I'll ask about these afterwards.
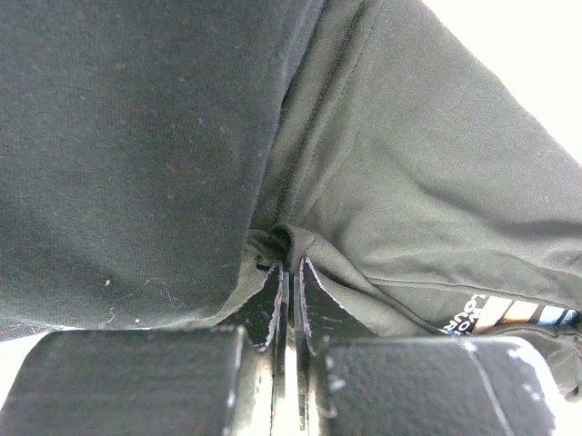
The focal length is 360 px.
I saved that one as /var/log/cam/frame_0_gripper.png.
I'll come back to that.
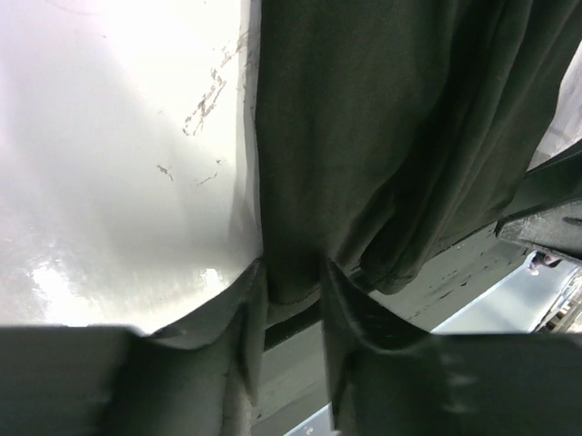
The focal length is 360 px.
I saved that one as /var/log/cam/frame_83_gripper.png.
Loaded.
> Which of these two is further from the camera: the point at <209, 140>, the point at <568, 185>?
Comparing how far the point at <209, 140> and the point at <568, 185> are from the camera, the farther is the point at <568, 185>.
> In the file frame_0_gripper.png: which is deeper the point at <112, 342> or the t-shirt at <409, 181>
Depth comparison of the point at <112, 342> and the t-shirt at <409, 181>: the farther is the t-shirt at <409, 181>.
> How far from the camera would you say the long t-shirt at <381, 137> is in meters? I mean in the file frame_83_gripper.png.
Looking through the camera, the long t-shirt at <381, 137> is about 0.140 m away.
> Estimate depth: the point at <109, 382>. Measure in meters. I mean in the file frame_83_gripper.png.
The point at <109, 382> sits 0.034 m from the camera.
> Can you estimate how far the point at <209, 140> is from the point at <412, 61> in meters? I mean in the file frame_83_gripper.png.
The point at <209, 140> lies at a distance from the point at <412, 61> of about 0.078 m.
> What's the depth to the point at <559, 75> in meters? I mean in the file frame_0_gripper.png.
The image puts the point at <559, 75> at a depth of 0.191 m.
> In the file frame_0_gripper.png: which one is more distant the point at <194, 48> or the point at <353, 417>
Between the point at <194, 48> and the point at <353, 417>, the one lying at greater depth is the point at <194, 48>.
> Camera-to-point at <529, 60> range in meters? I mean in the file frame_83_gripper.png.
The distance between the lens and the point at <529, 60> is 0.152 m.
